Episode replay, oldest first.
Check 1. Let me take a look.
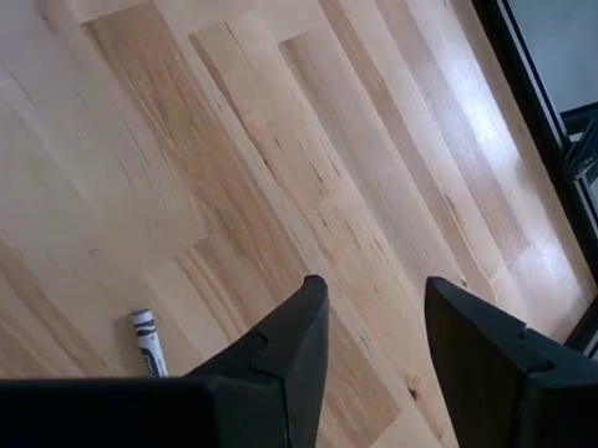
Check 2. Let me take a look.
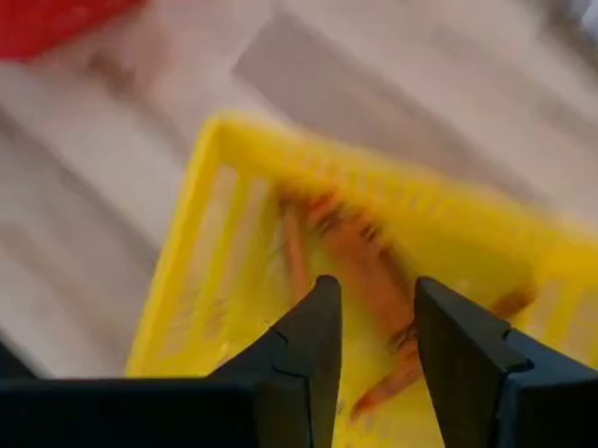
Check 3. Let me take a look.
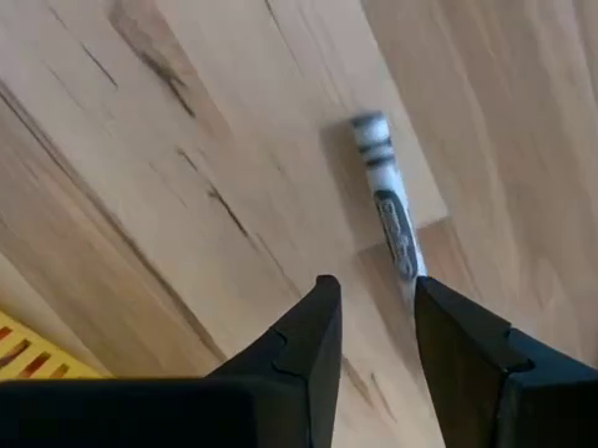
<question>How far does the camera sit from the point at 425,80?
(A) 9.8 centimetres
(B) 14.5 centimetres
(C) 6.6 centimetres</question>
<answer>(A) 9.8 centimetres</answer>
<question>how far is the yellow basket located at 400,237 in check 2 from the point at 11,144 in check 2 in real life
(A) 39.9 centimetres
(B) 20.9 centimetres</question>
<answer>(B) 20.9 centimetres</answer>
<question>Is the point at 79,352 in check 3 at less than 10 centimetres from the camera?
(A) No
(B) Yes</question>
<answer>(A) No</answer>
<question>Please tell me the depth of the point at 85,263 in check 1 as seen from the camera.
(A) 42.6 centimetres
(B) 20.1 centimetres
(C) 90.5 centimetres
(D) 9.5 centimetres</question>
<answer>(B) 20.1 centimetres</answer>
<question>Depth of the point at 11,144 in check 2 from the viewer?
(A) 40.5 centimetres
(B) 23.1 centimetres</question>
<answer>(B) 23.1 centimetres</answer>
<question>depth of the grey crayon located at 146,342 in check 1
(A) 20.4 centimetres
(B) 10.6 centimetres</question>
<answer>(A) 20.4 centimetres</answer>
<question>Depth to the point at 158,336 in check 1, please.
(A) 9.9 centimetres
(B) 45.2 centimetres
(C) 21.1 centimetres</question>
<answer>(C) 21.1 centimetres</answer>
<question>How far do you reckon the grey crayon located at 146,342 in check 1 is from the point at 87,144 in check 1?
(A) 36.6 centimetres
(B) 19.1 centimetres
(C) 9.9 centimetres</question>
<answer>(C) 9.9 centimetres</answer>
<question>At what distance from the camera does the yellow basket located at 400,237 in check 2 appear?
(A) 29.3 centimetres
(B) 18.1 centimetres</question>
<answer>(B) 18.1 centimetres</answer>
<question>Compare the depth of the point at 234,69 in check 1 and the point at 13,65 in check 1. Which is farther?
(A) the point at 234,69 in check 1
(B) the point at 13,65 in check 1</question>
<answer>(A) the point at 234,69 in check 1</answer>
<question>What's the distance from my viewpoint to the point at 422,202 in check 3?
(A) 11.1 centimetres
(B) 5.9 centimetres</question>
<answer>(A) 11.1 centimetres</answer>
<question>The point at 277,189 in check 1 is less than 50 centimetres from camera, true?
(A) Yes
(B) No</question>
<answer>(A) Yes</answer>
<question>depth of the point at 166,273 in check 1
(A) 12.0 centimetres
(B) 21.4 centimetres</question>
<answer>(B) 21.4 centimetres</answer>
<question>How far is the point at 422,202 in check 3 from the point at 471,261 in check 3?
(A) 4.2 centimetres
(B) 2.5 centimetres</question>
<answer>(B) 2.5 centimetres</answer>
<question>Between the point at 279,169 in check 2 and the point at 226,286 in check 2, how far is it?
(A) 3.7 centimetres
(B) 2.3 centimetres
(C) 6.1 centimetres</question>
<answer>(C) 6.1 centimetres</answer>
